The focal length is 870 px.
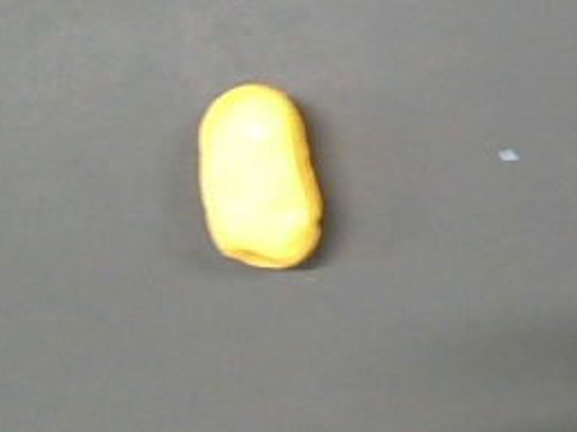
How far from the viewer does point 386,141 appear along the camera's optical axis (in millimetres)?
472

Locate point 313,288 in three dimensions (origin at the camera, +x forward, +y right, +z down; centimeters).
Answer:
(48.4, 1.4, 4.1)

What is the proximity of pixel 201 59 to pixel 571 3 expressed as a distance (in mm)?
197

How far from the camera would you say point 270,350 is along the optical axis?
19.32 inches

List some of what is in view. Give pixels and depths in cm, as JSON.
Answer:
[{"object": "potato", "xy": [261, 177], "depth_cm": 43.8}]

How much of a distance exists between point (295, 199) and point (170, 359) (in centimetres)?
12.9

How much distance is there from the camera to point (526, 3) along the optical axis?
455 mm

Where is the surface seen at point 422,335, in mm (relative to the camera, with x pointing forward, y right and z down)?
(476, 75, 67)

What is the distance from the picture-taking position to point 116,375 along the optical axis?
1.661 feet

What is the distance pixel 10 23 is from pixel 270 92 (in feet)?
0.501

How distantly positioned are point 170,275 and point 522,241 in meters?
0.196

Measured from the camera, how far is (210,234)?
0.492m

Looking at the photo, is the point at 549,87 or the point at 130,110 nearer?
the point at 549,87

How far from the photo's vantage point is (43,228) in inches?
19.93

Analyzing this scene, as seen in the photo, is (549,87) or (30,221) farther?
(30,221)

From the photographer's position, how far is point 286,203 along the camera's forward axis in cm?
44.0

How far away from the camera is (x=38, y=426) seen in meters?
0.516
